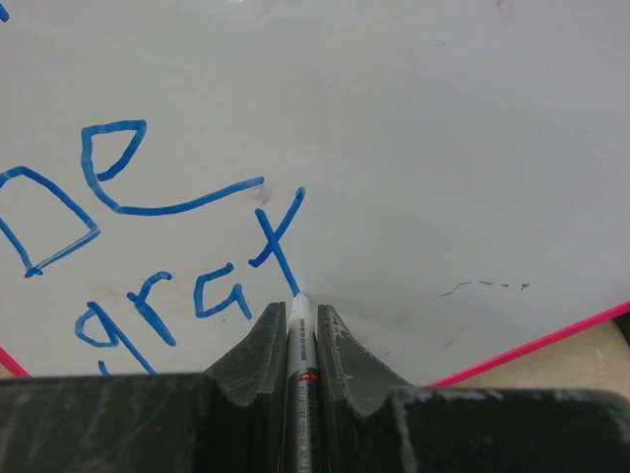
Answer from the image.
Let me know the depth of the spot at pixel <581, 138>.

The camera is 0.171 meters from the spot at pixel <581, 138>.

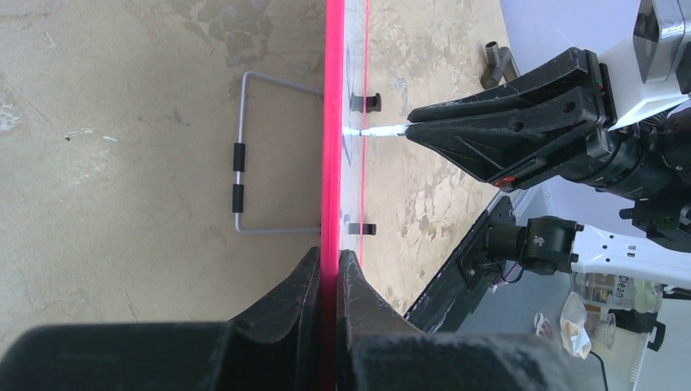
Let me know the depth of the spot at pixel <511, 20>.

The camera is 0.671 meters from the spot at pixel <511, 20>.

